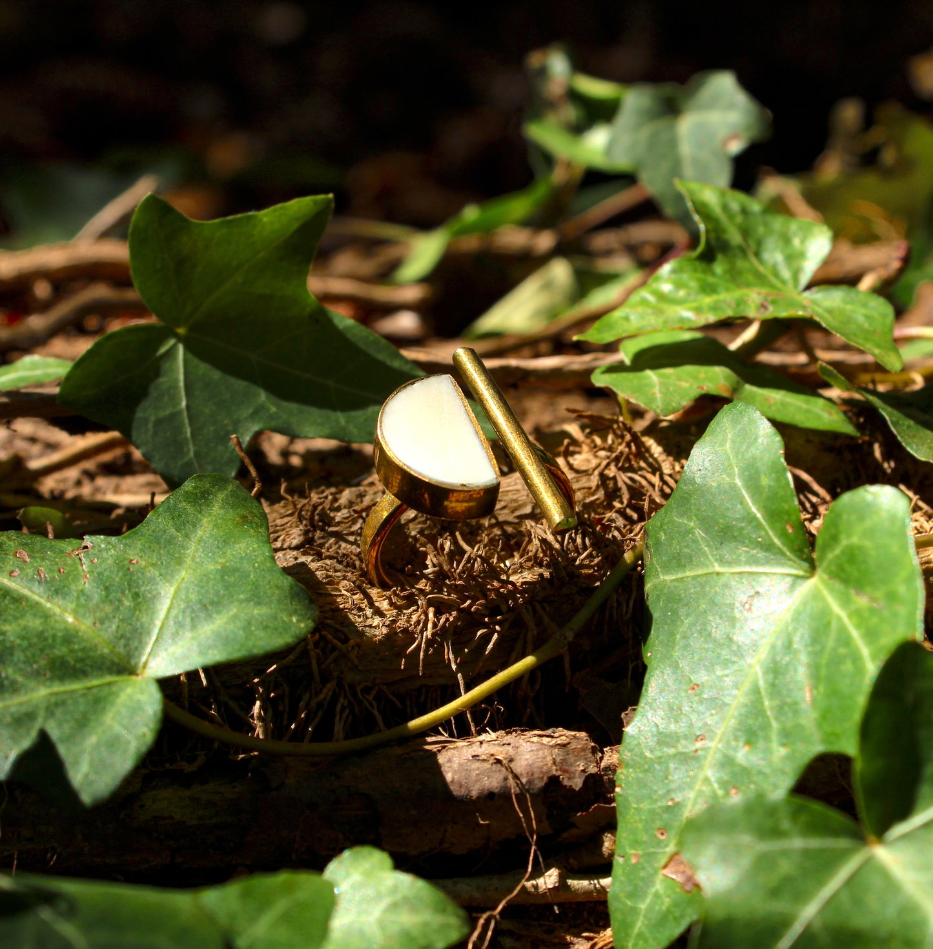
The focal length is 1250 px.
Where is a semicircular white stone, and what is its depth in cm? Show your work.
Location: (436, 434)
Endpoints: (399, 393), (485, 487)
Apparent size = √((485 − 399)² + (487 − 393)²) = 127 px
Real size ≈ 1.3 cm
Depth = focal length × real size ÷ apparent size = 1250 × 1.3 ÷ 127 = 12.8 cm
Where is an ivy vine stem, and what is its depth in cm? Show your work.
Location: (436, 714)
Endpoints: (212, 740), (640, 558)
Apparent size = √((640 − 212)² + (740 − 558)²) = 465 px
Real size ≈ 4.8 cm
Depth = focal length × real size ÷ apparent size = 1250 × 4.8 ÷ 465 = 12.9 cm
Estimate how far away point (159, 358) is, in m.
0.15
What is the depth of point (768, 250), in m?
0.15
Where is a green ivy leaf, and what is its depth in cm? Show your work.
Location: (230, 343)
Endpoints: (76, 363), (383, 339)
Apparent size = √((383 − 76)² + (363 − 339)²) = 308 px
Real size ≈ 3.6 cm
Depth = focal length × real size ÷ apparent size = 1250 × 3.6 ÷ 308 = 14.6 cm
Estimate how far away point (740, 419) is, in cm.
12.7
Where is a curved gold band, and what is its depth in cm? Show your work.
Location: (398, 509)
Endpoints: (359, 549), (563, 470)
Apparent size = √((563 − 359)² + (549 − 470)²) = 219 px
Real size ≈ 2.3 cm
Depth = focal length × real size ÷ apparent size = 1250 × 2.3 ÷ 219 = 13.1 cm
